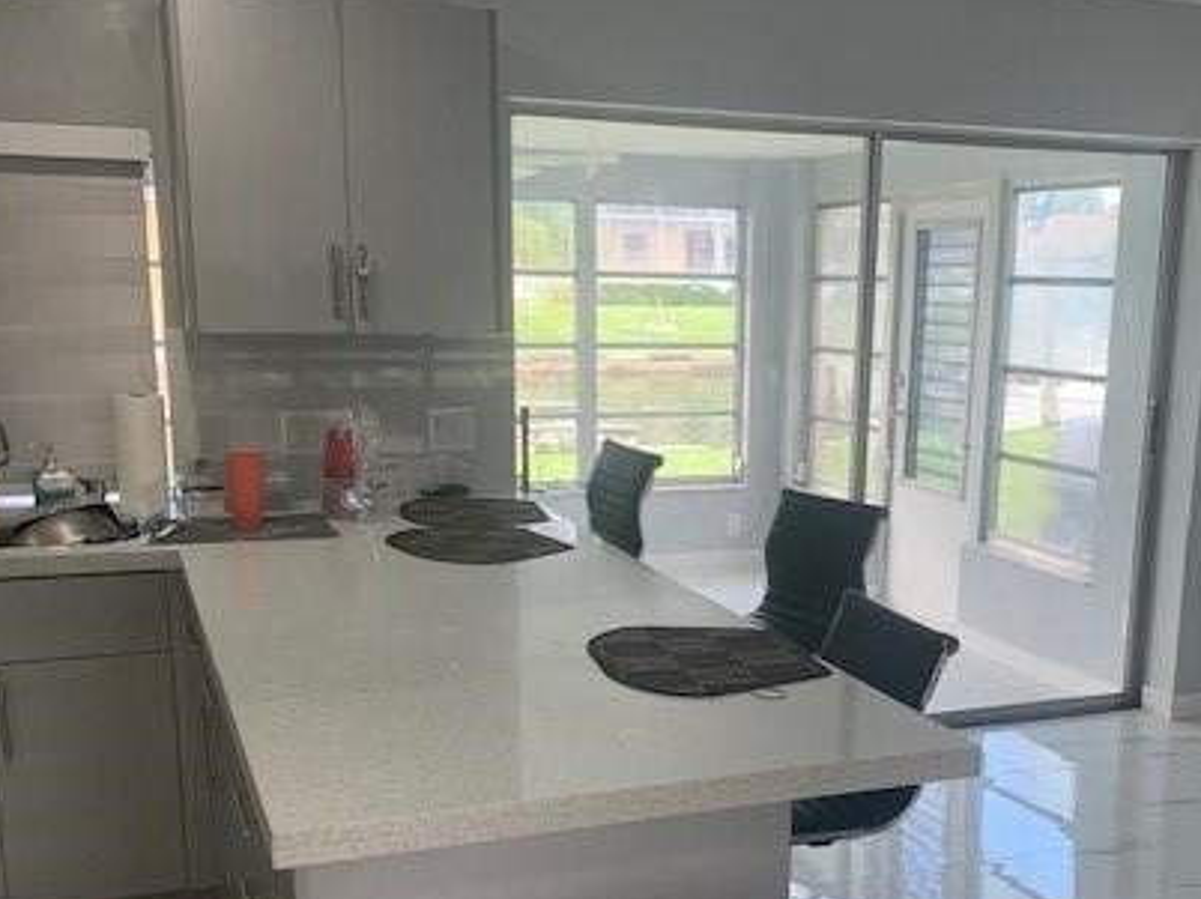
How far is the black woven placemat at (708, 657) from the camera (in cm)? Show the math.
Endpoints: (594, 665), (821, 660)
True size ~ 35.8 cm
Size in the image = sqrt((821 - 594)**2 + (665 - 660)**2) = 227 px
Focal length ~ 1400 px
Distance from the camera = focal length * true size / size in the image = 1400 * 35.8 / 227 = 220.8 cm
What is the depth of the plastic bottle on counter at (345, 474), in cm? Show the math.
Endpoints: (340, 418), (343, 517)
True size ~ 26.7 cm
Size in the image = sqrt((343 - 340)**2 + (517 - 418)**2) = 99 px
Distance from the camera = focal length * true size / size in the image = 1400 * 26.7 / 99 = 377.6 cm
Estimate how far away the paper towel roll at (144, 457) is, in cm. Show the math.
Endpoints: (138, 393), (144, 520)
True size ~ 32.3 cm
Size in the image = sqrt((144 - 138)**2 + (520 - 393)**2) = 127 px
Distance from the camera = focal length * true size / size in the image = 1400 * 32.3 / 127 = 356.1 cm
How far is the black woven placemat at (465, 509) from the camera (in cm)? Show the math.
Endpoints: (400, 508), (546, 511)
True size ~ 38.8 cm
Size in the image = sqrt((546 - 400)**2 + (511 - 508)**2) = 146 px
Distance from the camera = focal length * true size / size in the image = 1400 * 38.8 / 146 = 372.1 cm
